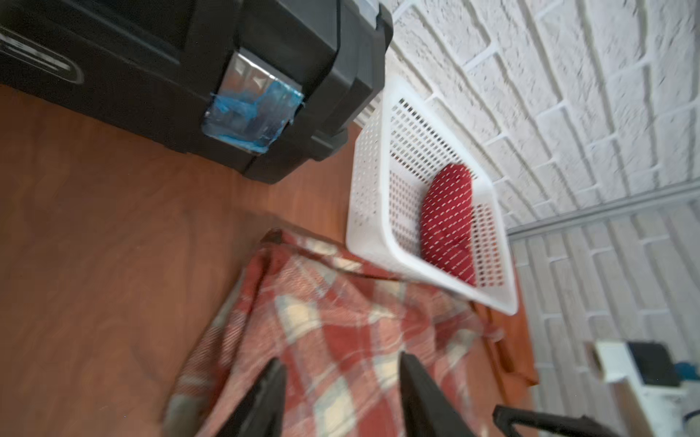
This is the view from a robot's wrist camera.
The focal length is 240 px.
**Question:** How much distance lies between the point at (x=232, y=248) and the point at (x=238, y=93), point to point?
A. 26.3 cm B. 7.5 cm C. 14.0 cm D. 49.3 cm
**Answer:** C

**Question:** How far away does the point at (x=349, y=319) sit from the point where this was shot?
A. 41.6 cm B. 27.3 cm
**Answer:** B

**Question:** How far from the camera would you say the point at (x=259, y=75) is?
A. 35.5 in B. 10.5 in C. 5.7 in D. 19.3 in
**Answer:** C

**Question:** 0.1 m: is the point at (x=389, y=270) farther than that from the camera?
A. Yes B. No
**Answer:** A

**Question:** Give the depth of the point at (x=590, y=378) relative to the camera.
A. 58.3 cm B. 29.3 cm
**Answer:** A

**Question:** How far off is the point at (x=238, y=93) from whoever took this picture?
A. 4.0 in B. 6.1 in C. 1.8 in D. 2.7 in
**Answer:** B

